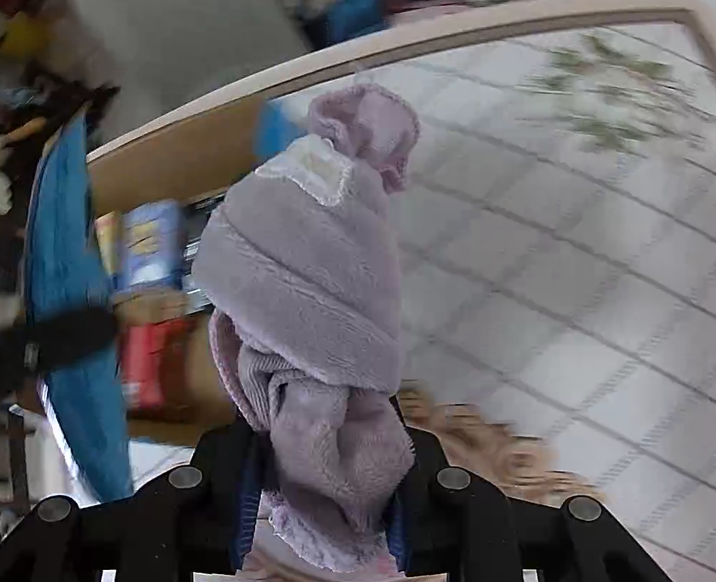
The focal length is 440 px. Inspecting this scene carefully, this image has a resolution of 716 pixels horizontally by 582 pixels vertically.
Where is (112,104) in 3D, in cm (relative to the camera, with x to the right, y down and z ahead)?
(-115.4, -89.7, 172.5)

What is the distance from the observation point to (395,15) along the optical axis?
2.690 ft

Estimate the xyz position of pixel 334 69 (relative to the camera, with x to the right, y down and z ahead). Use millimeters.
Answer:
(-20, -222, 402)

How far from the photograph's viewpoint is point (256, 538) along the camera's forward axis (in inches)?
13.53

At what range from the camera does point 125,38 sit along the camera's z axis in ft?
2.320

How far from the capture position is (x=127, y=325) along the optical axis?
0.431 m

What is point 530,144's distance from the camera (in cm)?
32.3

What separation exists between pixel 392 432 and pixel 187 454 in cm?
36.2

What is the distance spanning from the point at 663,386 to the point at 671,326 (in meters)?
0.043

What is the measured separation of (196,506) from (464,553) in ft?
0.167

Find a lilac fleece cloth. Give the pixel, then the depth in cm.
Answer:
(307, 268), 9.4 cm

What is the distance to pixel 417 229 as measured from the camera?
345 millimetres

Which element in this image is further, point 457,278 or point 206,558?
point 457,278

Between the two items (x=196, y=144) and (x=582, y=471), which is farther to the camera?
(x=196, y=144)

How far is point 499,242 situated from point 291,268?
0.260 m

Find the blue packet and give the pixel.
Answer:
(63, 254)

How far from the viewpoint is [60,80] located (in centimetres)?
166.7

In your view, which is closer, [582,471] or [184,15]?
[582,471]

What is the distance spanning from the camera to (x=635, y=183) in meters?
0.287
